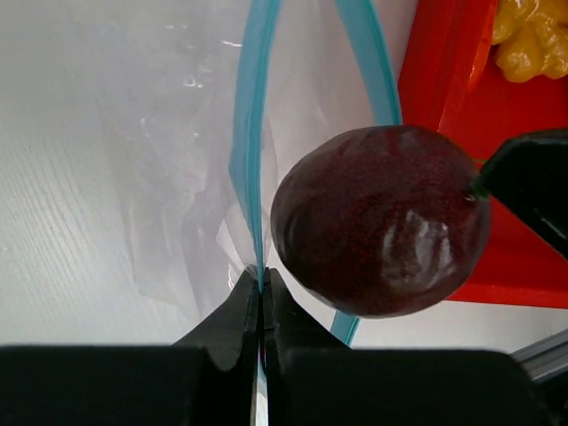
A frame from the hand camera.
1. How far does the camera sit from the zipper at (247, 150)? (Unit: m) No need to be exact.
0.27
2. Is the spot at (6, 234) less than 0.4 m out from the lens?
Yes
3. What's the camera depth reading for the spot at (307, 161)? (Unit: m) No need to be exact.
0.12
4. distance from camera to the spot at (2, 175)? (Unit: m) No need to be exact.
0.22
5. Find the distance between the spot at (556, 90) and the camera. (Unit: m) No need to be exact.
0.33
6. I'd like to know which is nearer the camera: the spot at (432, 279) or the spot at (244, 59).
spot at (432, 279)
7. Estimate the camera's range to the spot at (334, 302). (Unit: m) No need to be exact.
0.12
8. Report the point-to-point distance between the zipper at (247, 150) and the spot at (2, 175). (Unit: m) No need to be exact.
0.15
